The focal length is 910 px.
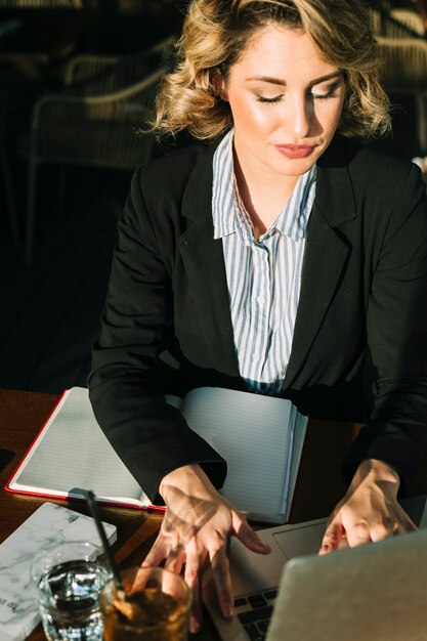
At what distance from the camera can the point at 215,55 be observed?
1476 millimetres

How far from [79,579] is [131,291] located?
2.10ft

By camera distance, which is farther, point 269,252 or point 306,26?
point 269,252

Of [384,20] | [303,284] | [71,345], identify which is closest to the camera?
[303,284]

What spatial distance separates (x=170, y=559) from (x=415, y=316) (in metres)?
0.65

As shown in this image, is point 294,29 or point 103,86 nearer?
point 294,29

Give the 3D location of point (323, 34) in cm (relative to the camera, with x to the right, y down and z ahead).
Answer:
(16, -43, 136)

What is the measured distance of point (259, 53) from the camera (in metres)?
1.40

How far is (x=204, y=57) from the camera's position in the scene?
1507 millimetres

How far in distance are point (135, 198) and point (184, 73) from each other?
0.78ft

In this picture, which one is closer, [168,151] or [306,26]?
[306,26]

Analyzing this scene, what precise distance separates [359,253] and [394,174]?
160 mm

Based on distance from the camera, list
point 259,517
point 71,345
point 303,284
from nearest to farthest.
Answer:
point 259,517 < point 303,284 < point 71,345

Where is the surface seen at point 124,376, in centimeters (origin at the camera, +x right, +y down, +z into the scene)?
(-15, 10, 155)

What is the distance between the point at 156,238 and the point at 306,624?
924mm

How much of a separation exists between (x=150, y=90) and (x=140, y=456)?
2.56 meters

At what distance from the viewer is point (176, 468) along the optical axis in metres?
1.33

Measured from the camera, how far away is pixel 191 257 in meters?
1.64

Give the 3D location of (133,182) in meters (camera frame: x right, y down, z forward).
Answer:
(-0.15, -0.26, 1.70)

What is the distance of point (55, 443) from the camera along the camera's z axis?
1.41m

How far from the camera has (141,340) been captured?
1619 mm

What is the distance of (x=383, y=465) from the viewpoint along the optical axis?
134cm

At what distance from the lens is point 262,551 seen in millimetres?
1161
